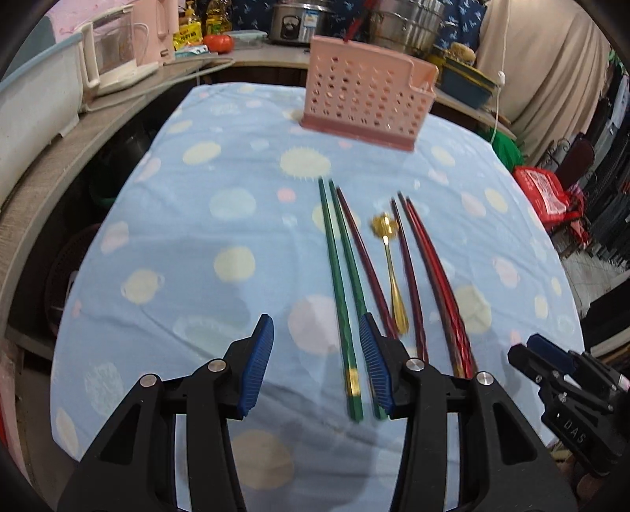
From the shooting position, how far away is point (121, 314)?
0.151m

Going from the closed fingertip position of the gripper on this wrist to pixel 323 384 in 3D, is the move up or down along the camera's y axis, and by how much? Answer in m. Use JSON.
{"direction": "down", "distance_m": 0.055}

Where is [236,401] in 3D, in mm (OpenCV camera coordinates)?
(-24, 45, 62)

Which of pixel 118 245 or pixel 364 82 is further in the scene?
pixel 364 82

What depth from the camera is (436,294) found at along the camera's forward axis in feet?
0.664

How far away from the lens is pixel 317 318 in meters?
0.178

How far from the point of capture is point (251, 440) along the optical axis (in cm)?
12.3

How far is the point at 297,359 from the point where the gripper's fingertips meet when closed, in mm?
49

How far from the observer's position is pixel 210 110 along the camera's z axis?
347 millimetres

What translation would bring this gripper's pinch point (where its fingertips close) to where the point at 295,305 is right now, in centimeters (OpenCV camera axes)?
(-1.5, 0.3, 5.1)

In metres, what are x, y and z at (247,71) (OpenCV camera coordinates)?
(-0.201, -0.549, 0.546)

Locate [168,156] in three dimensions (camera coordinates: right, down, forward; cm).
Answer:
(-19.8, -13.4, 26.5)

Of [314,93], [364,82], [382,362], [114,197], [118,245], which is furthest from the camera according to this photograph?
[114,197]

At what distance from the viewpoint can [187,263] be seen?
0.614 feet

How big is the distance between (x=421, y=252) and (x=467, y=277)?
59 mm

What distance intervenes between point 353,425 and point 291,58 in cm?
81.0

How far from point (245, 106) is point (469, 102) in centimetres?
76.1

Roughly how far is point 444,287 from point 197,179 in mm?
285

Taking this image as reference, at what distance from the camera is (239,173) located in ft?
0.842

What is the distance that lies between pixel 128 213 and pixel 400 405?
291 mm

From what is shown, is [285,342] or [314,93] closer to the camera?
[285,342]

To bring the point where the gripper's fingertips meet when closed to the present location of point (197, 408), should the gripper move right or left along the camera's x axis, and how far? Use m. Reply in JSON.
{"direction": "left", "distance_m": 0.033}

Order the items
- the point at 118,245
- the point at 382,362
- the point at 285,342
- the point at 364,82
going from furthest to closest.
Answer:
the point at 364,82 → the point at 118,245 → the point at 285,342 → the point at 382,362

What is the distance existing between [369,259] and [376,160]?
164 millimetres

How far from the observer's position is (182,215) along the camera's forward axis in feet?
0.703

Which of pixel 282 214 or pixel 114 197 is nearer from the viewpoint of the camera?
pixel 282 214

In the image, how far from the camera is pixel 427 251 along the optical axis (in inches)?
8.77
